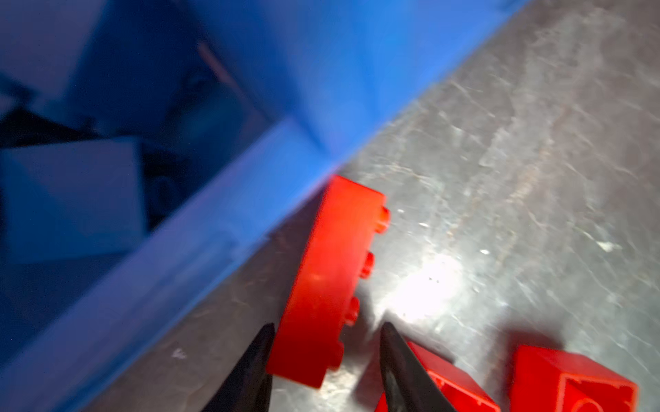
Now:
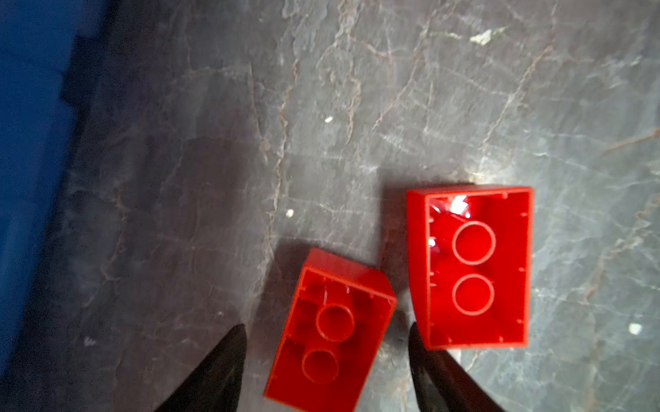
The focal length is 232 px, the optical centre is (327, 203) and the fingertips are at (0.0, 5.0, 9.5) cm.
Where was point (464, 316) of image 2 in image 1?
out of view
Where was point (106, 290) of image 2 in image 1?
[225, 310]
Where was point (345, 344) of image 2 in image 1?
out of view
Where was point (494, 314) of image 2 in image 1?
out of view
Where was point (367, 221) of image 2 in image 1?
[484, 345]
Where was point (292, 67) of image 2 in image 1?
[472, 201]
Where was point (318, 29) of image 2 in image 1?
[501, 185]
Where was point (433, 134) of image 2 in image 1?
[554, 297]
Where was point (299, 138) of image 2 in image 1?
[458, 255]
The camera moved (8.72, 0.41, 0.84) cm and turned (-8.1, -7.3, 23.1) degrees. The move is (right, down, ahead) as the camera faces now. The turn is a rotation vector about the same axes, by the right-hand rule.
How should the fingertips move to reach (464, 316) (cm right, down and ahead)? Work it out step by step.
Match in image 1: out of view, so can't triangulate
Depth by eye ≈ 7.8 cm
Right of the camera ≈ 4.7 cm
Down from the camera ≈ 3.6 cm
Offset = (right, down, depth) − fingertips = (4.7, 3.6, 7.8) − (0.0, 5.0, 9.5) = (4.7, -1.4, -1.7) cm
If I closed now, would that point be between the fingertips? no
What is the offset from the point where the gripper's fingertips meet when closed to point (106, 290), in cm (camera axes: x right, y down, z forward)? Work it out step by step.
Match in image 1: (225, 310)
Lens distortion: small
Corrected for the turn = (225, 310) rotated by (8.1, 7.3, -23.1) degrees = (301, 293)
Parallax in x = 301 − 106 = 195 px
Pixels from centre = 301 − 327 = -26 px
Depth = (focal length × move right − pixels from centre × move ahead) / parallax = (232 × 8.72 − (-26) × 0.84) / 195 = (2023.04 − (-21.84)) / 195 = 2044.88 / 195 = 10.5 cm
Right of the camera ≈ -10.1 cm
Down from the camera ≈ 3.7 cm
Offset = (right, down, depth) − fingertips = (-10.1, 3.7, 10.5) − (0.0, 5.0, 9.5) = (-10.1, -1.3, 1.0) cm
If I closed now, would that point be between the fingertips? no
